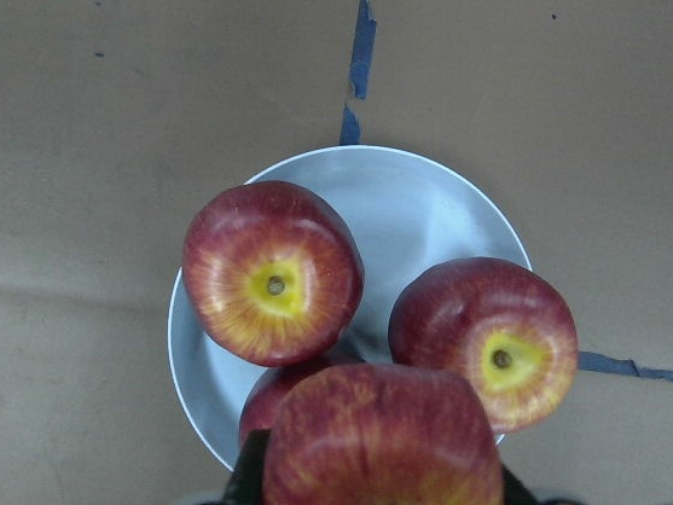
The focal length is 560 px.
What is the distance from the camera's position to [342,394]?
0.413 feet

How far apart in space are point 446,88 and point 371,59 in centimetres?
4.1

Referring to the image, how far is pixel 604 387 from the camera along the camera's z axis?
1.006 feet

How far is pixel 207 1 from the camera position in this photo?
270mm

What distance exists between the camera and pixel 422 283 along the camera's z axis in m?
0.25

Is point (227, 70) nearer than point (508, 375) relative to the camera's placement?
No

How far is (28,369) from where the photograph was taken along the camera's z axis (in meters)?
0.28

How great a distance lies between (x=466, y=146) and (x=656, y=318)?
0.460 ft

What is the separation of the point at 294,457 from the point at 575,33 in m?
0.26

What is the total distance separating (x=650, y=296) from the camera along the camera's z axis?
0.995ft

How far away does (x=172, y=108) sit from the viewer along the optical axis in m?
0.27

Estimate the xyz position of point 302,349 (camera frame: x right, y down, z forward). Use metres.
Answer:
(-0.014, 0.039, 0.223)

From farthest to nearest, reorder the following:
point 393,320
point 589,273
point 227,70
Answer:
point 589,273 > point 227,70 > point 393,320

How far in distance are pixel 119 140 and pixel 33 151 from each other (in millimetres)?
42

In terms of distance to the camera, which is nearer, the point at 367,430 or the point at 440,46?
the point at 367,430

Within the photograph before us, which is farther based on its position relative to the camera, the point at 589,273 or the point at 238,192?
the point at 589,273

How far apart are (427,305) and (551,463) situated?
0.470ft

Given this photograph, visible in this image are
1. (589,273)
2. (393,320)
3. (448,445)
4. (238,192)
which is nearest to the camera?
(448,445)

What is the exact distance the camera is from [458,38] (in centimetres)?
28.2

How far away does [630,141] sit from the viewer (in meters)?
0.29

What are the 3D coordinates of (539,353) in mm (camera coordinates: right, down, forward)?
(83, 41, 230)

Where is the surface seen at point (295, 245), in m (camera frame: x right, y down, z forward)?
(-0.016, -0.003, 0.216)

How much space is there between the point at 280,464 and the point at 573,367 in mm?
160
